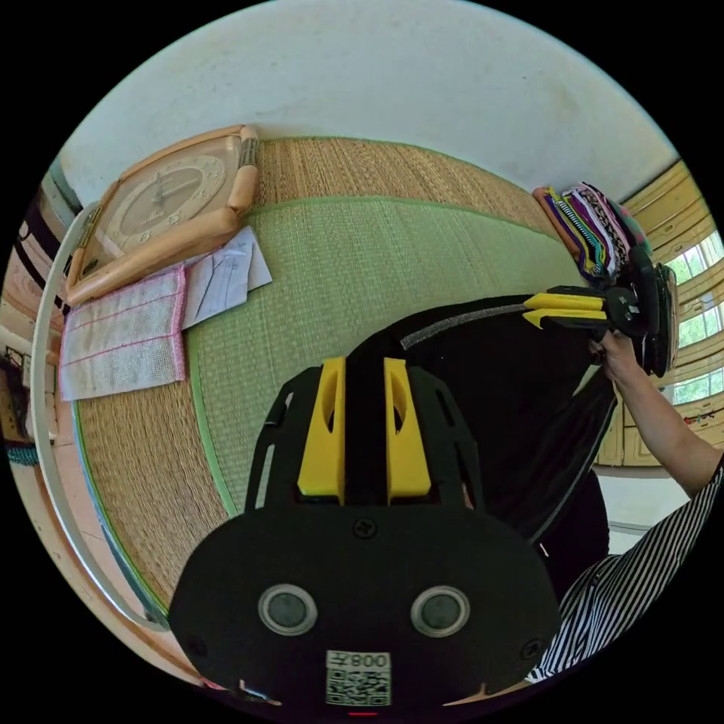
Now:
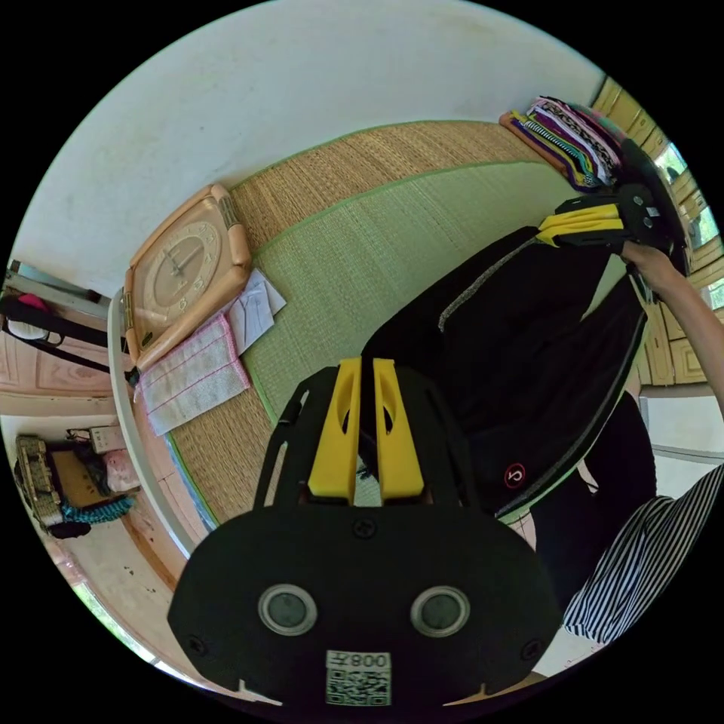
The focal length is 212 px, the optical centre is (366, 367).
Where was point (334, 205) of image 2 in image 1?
[367, 197]
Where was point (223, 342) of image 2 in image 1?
[169, 304]
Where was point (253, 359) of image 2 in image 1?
[200, 341]
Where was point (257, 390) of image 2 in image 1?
[192, 387]
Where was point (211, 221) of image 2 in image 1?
[224, 159]
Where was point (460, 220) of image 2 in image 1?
[488, 265]
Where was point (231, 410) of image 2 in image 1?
[151, 404]
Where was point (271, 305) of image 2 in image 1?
[250, 276]
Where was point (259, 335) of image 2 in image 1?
[220, 310]
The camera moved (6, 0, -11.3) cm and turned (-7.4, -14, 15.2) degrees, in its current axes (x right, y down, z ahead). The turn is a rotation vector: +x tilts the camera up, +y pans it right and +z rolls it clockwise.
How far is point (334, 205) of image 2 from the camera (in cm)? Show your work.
Same point in image 1: (367, 197)
Lens distortion: too large to triangulate
Depth: about 41.5 cm
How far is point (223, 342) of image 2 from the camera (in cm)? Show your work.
Same point in image 1: (169, 304)
Lens distortion: too large to triangulate
Depth: about 38.1 cm
